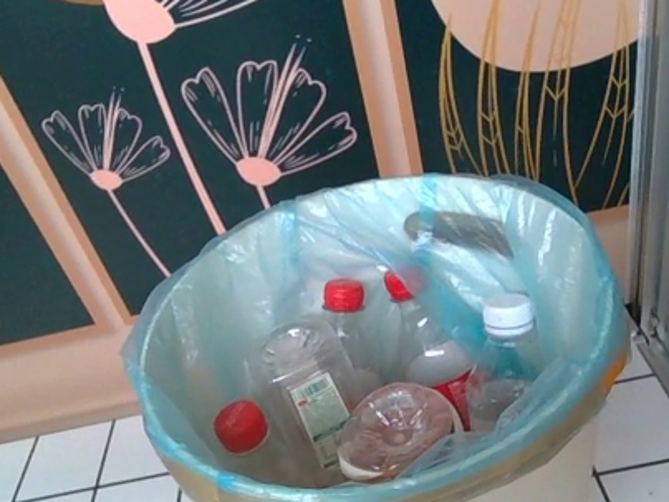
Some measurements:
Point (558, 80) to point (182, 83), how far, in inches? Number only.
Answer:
13.6
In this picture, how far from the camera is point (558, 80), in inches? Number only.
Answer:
24.5
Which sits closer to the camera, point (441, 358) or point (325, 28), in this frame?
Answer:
point (441, 358)
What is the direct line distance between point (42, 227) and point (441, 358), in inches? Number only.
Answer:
17.2
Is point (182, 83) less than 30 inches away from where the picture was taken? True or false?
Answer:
True.
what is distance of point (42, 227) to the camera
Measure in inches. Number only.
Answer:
26.4
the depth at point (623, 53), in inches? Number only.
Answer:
24.1
